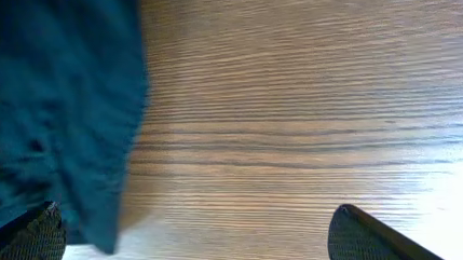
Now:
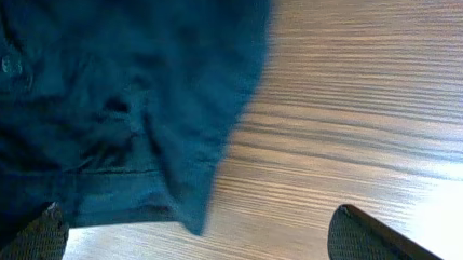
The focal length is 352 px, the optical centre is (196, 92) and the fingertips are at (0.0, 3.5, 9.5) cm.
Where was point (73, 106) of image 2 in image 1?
[4, 148]
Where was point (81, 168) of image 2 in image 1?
[15, 205]
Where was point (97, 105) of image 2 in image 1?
[21, 147]
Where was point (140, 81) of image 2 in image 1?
[48, 123]
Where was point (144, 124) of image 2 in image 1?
[56, 161]
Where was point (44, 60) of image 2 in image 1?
out of view
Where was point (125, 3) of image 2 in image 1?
[29, 59]
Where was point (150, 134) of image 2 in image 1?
[61, 169]
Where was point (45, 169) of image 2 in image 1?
out of view
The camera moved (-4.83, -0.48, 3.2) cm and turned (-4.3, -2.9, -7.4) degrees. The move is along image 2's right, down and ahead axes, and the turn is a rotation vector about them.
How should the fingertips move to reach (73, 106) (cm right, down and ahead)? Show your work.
Same point in image 1: (4, 148)
Lens distortion: small
Without the rotation = (4, 148) rotated by (4.3, 2.9, 7.4) degrees = (24, 97)
Disparity in x = 24 - 73 = -49 px
Pixels from centre = 24 - 196 = -172 px
Depth = (focal length * move right - pixels from centre * move ahead) / disparity = (352 * (-4.83) - (-172) * 3.2) / (-49) = (-1700.16 - (-550.4)) / (-49) = -1149.76 / (-49) = 23.5 cm
Right of the camera = (x - centre x) * depth / focal length = (73 - 196) * 23.5 / 352 = -8.2 cm
Down from the camera = (y - centre y) * depth / focal length = (106 - 92) * 23.5 / 352 = 0.9 cm
Offset = (right, down, depth) - fingertips = (-8.2, 0.9, 23.5) - (0.0, 3.5, 9.5) = (-8.2, -2.6, 14.0) cm
Would the fingertips close on that exact spot? no
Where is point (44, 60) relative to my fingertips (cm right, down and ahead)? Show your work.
Same point in image 1: out of view, so can't triangulate
Depth by eye: about 23.7 cm
Right of the camera = (x - centre x) * depth / focal length = (44 - 196) * 23.7 / 352 = -10.2 cm
Down from the camera = (y - centre y) * depth / focal length = (60 - 92) * 23.7 / 352 = -2.2 cm
Offset = (right, down, depth) - fingertips = (-10.2, -2.2, 23.7) - (0.0, 3.5, 9.5) = (-10.2, -5.7, 14.2) cm
Would the fingertips close on that exact spot? no
